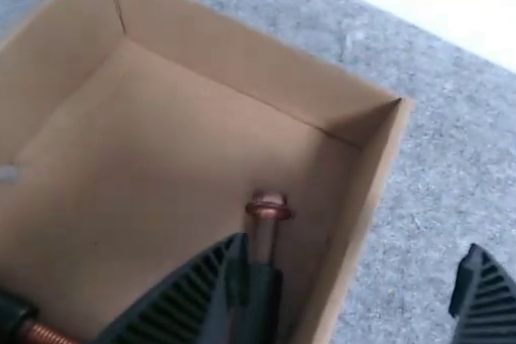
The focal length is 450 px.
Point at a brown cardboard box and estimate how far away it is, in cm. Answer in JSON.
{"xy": [141, 110], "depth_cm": 21.9}
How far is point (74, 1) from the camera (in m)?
0.188
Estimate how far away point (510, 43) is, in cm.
26.7
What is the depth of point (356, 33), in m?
0.266
